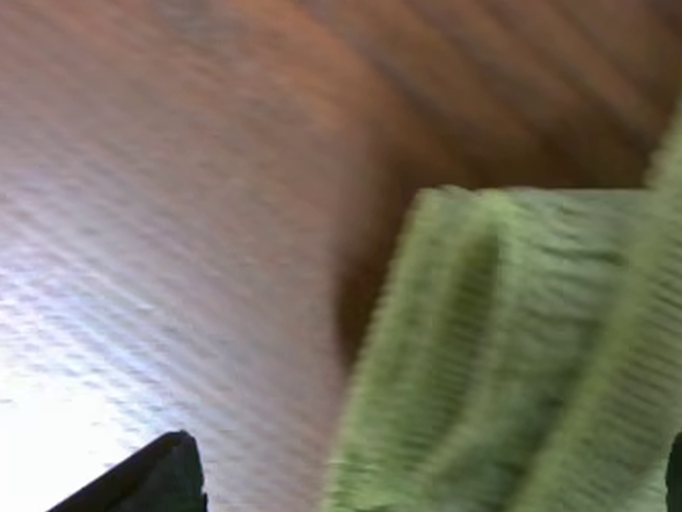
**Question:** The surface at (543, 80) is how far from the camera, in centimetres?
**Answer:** 13.5 cm

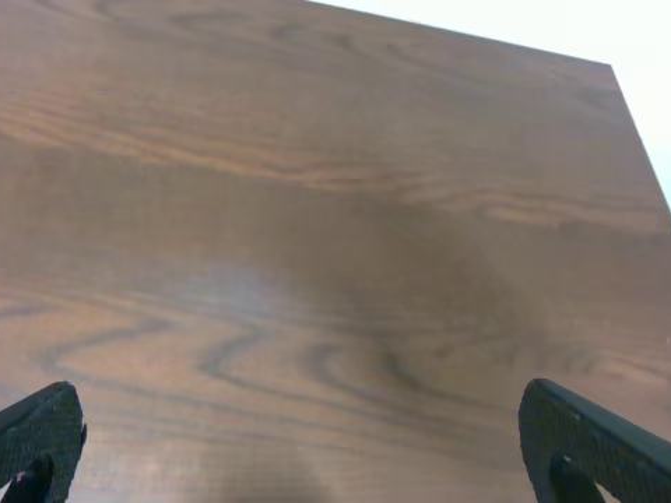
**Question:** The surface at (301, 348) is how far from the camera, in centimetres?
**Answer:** 42.6 cm

